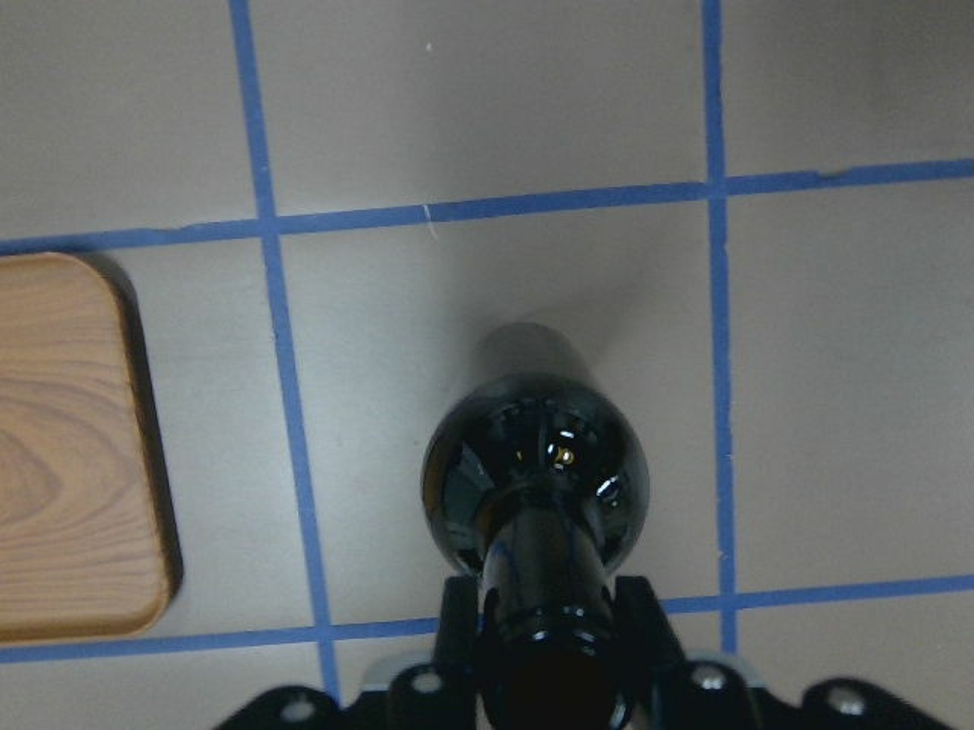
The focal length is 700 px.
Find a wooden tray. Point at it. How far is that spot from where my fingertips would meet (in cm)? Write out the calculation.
Where the fingertips would meet: at (545, 620), depth ≈ 16.0 cm
Wooden tray: at (89, 563), depth ≈ 41.5 cm
Forward = object depth − fingertip depth = 41.5 − 16.0 = 25.5 cm
Right of the fingertips ≈ -25.1 cm
Down from the fingertips ≈ 6.0 cm
Straight-line distance = √(forward² + right² + down²) = √(25.5² + (-25.1)² + 6.0²) = 36.3 cm
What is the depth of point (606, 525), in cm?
20.5
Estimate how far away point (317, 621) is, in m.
0.424
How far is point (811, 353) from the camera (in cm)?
39.5
